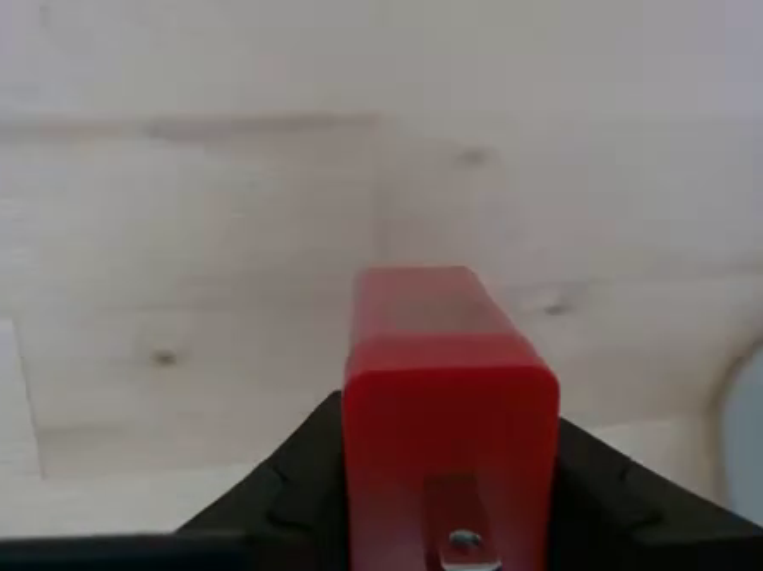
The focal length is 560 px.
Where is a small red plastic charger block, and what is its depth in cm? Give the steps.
Position in the image: (450, 396)
Opposite edges: (345, 442), (554, 442)
Size in pixels = 554 - 345 = 209 px
Physical size ~ 2.7 cm
Depth = focal length * physical size / size in pixels = 560 * 2.7 / 209 = 7.2 cm
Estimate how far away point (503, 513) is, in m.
0.075
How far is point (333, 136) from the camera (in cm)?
14.4
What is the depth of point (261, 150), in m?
0.142
